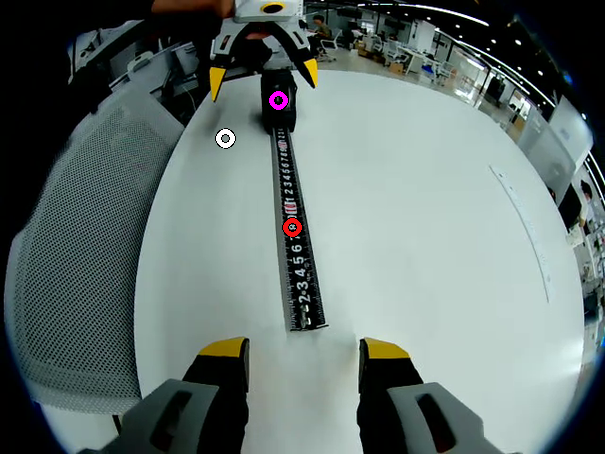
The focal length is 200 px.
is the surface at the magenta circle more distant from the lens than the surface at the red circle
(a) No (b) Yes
(b) Yes
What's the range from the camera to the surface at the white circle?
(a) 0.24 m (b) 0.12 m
(a) 0.24 m
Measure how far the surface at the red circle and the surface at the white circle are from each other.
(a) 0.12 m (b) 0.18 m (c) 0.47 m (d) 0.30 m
(b) 0.18 m
